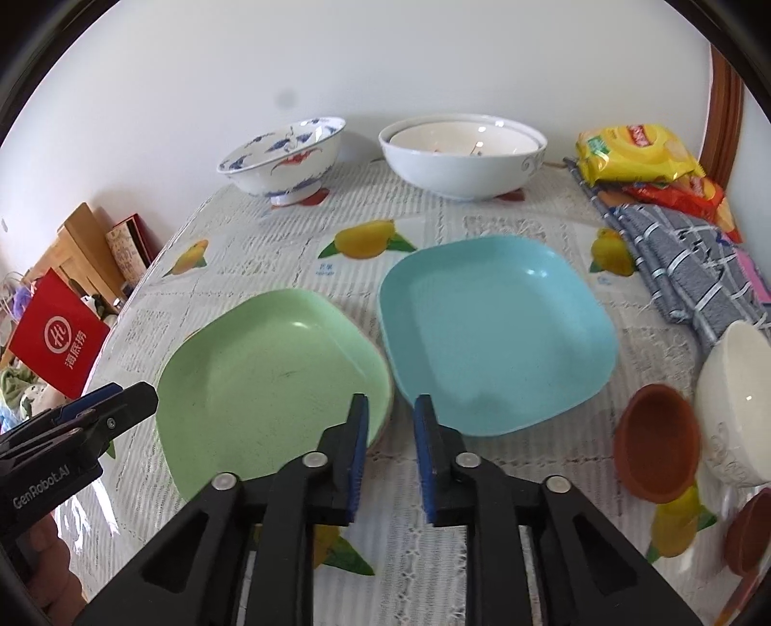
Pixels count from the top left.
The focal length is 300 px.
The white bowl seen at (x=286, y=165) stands 7.9 cm high.
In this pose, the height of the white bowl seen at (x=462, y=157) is 6.7 cm.
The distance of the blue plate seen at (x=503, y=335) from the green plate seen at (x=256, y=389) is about 16.8 cm.
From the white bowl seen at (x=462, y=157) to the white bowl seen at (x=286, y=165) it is 18.5 cm.
